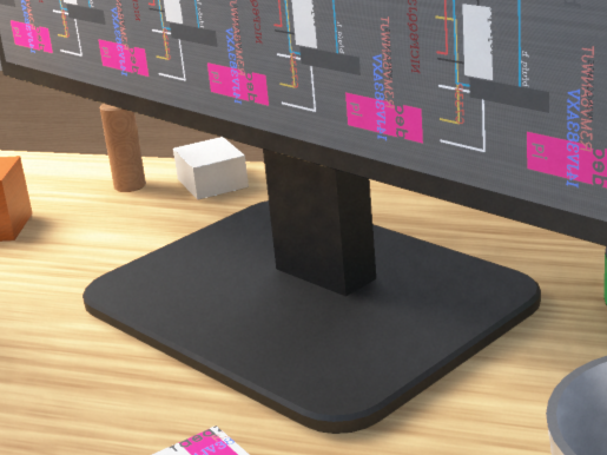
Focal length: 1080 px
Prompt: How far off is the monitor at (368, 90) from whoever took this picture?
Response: Roughly 19.7 inches.

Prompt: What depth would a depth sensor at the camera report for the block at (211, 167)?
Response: Roughly 29.3 inches.

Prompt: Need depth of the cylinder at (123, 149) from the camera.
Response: Roughly 29.9 inches.

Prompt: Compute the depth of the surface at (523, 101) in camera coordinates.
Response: Roughly 17.3 inches.

